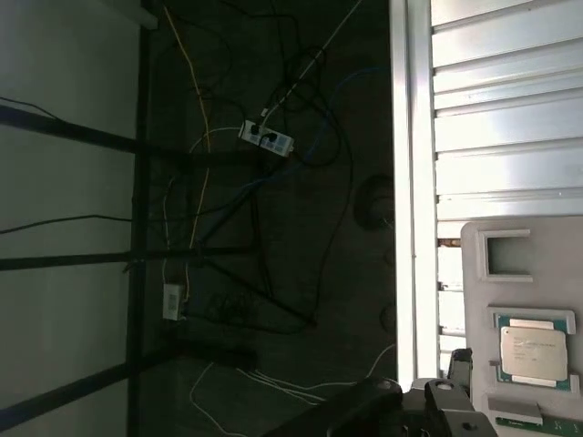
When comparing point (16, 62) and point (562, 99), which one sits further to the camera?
point (16, 62)

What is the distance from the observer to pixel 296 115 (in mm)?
1155

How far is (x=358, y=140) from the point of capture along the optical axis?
1.072 metres

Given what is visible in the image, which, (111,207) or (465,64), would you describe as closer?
(465,64)

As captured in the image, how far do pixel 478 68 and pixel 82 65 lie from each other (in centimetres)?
135.0

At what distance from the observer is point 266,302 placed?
1.185m

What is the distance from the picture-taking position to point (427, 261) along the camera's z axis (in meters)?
0.283

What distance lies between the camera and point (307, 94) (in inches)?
44.98

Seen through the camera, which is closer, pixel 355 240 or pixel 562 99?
pixel 562 99

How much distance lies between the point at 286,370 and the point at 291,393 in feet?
0.259

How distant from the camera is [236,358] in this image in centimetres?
122.5

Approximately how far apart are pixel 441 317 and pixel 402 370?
0.171 feet

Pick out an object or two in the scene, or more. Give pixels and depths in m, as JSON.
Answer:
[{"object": "cpu", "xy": [533, 350], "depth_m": 0.245}]

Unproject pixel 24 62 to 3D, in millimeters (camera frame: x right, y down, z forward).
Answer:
(-795, -489, 1069)

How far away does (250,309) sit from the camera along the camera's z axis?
1.209m

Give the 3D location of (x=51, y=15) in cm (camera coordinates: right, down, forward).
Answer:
(-75.6, -66.6, 113.4)

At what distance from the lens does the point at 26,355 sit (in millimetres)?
1084

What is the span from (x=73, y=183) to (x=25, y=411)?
70.3 cm
